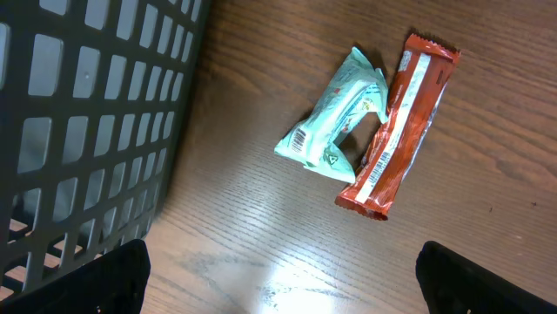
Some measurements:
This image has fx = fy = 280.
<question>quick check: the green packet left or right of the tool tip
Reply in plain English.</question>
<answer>Right.</answer>
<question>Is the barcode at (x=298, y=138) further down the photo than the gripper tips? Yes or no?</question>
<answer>No.</answer>
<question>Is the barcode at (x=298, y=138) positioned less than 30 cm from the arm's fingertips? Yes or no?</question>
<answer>yes</answer>
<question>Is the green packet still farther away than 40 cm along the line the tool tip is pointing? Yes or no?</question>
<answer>no</answer>
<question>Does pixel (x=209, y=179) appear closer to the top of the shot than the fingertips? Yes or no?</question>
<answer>Yes.</answer>
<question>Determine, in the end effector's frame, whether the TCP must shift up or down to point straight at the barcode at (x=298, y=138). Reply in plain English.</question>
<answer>Move down.</answer>
